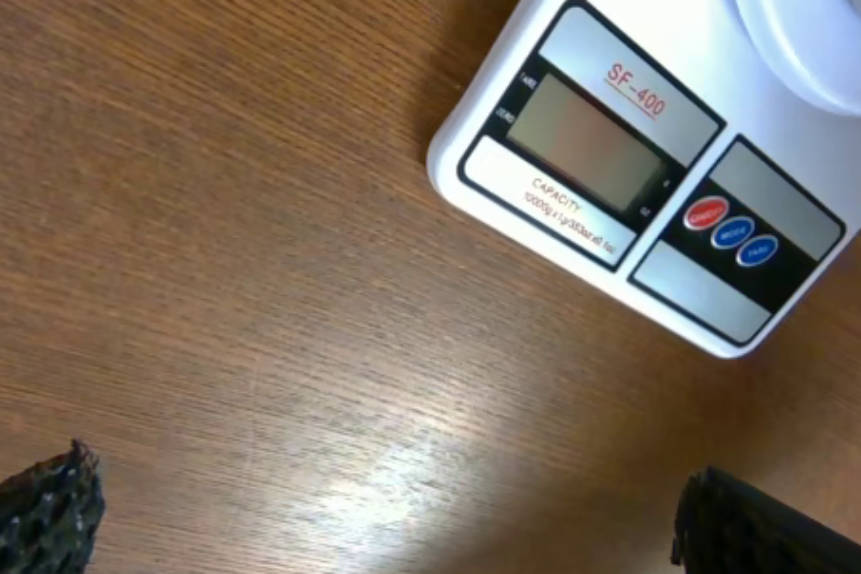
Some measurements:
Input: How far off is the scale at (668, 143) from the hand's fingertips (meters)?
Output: 0.142
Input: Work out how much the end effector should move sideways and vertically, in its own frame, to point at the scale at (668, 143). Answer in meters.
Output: 0.081 to the right / 0.027 up
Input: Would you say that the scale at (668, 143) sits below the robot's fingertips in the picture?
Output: no
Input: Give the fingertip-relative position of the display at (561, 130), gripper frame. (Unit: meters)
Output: 0.046 to the right / 0.033 up / 0.104 forward
